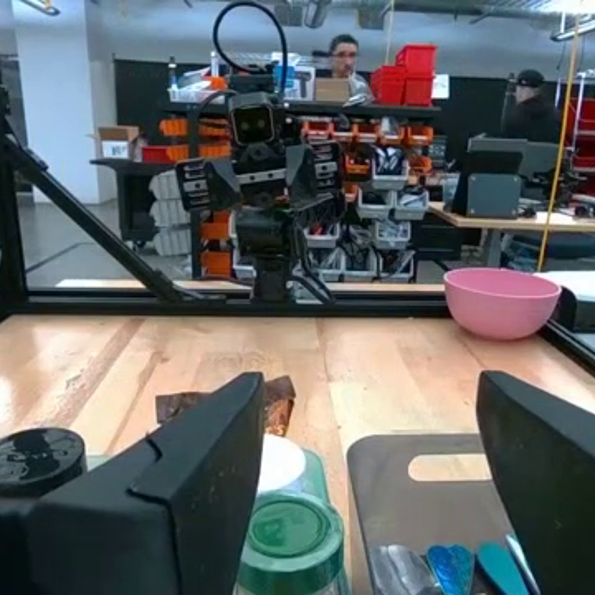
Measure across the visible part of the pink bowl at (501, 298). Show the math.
True size ≈ 13.0 cm
Edge pixels: (446, 299), (552, 309)
Apparent size = √((552 - 446)² + (309 - 299)²) = 106 px
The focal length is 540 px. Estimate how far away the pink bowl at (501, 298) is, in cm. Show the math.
Depth = focal length × true size / apparent size = 540 × 13.0 / 106 = 66.2 cm
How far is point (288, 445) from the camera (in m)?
0.253
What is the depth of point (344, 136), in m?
2.240
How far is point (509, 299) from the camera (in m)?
0.651
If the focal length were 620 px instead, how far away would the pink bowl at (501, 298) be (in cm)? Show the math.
Depth = focal length × true size / apparent size = 620 × 13.0 / 106 = 76.0 cm
